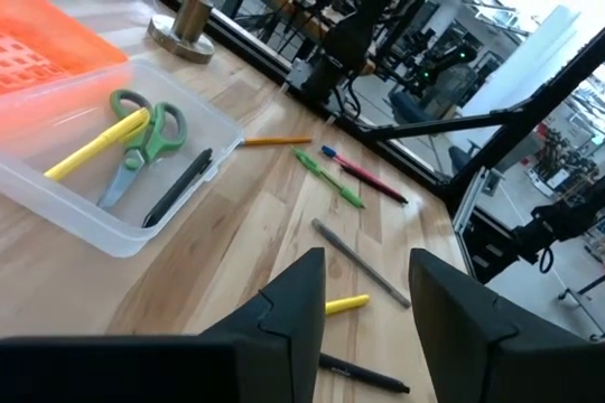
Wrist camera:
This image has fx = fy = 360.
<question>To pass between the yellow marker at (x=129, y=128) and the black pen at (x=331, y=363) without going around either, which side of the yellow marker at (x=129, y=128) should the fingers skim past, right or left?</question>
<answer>right</answer>
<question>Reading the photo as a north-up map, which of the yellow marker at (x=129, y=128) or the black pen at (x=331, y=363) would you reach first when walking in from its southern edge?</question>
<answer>the black pen</answer>
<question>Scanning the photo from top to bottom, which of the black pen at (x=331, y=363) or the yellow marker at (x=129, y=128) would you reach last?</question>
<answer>the black pen</answer>
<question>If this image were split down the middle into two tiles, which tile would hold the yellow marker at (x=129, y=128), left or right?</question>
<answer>left</answer>
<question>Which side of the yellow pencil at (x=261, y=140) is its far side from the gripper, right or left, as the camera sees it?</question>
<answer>left</answer>
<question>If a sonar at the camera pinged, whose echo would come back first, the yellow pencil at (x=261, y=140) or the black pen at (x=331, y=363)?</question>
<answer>the black pen</answer>
